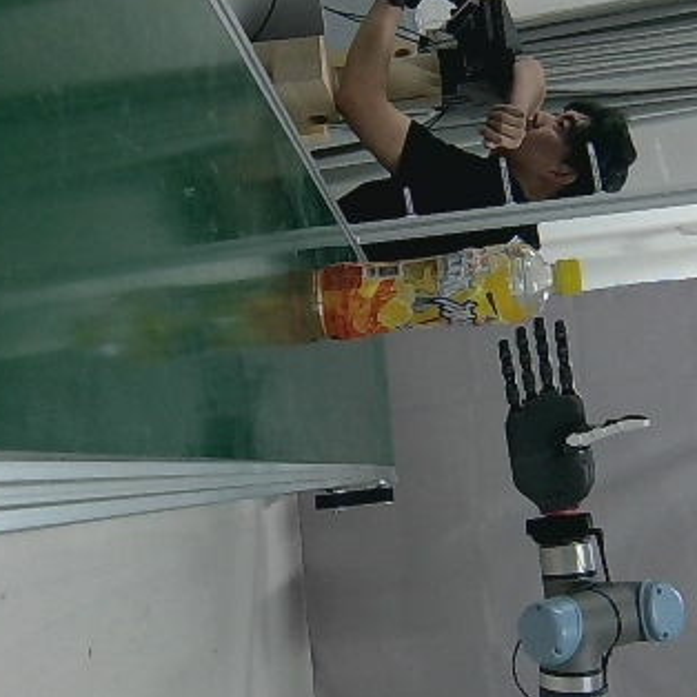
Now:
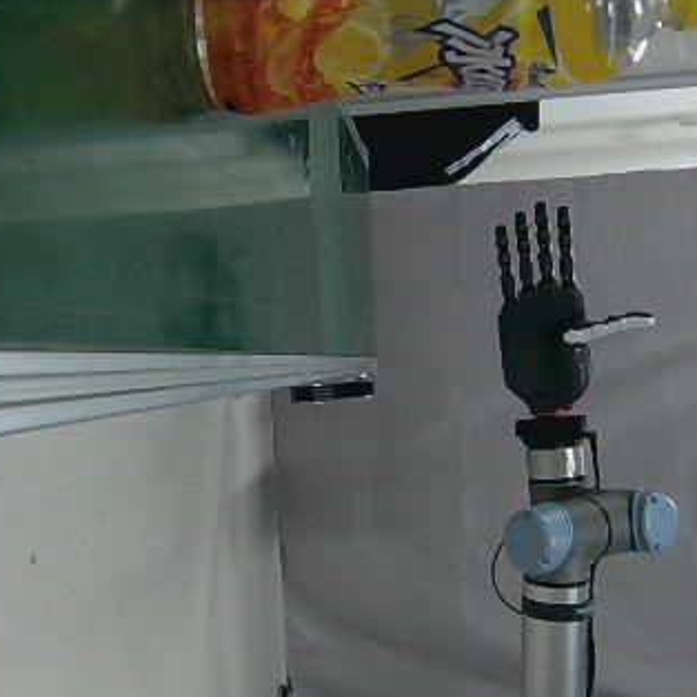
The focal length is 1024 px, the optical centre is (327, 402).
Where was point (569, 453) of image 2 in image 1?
[579, 550]
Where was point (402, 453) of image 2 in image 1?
[424, 556]
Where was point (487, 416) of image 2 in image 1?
[503, 519]
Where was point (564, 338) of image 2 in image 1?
[567, 441]
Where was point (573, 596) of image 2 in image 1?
[587, 684]
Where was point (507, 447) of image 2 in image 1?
[522, 547]
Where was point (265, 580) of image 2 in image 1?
[296, 682]
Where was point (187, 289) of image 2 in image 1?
[227, 410]
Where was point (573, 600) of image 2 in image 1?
[588, 688]
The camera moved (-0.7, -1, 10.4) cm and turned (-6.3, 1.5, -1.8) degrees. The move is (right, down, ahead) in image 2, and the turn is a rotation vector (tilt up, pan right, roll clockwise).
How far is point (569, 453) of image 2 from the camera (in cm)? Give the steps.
Same point in image 1: (579, 550)
Lens distortion: small
Without the rotation = (579, 550) rotated by (6.3, -1.5, 1.8) degrees = (545, 443)
Parallax in x = 545 − 569 = -24 px
Pixels from centre = 545 − 327 = 218 px
Depth = (focal length × move right − pixels from centre × move ahead) / parallax = (1024 × (-0.7) − 218 × 10.4) / (-24) = (-716.8 − 2267.2) / (-24) = -2984 / (-24) = 124.3 cm
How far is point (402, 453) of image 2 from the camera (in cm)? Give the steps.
Same point in image 1: (424, 556)
Lens distortion: small
Without the rotation = (424, 556) rotated by (6.3, -1.5, 1.8) degrees = (393, 445)
Parallax in x = 393 − 402 = -9 px, too small to triangulate
Depth by eye ≈ 164.9 cm
